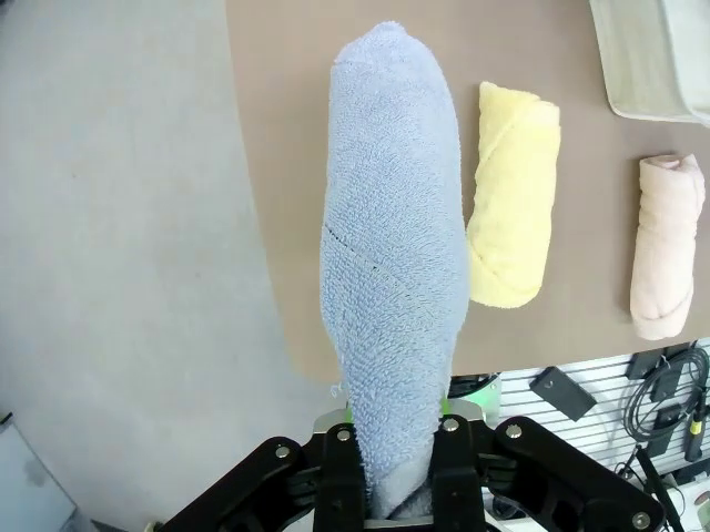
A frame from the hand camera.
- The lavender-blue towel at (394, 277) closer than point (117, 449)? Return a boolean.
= True
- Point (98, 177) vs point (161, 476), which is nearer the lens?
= point (98, 177)
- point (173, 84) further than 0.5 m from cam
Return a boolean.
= True
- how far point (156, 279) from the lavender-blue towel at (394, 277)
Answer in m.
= 1.61
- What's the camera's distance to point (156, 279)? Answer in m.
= 1.52
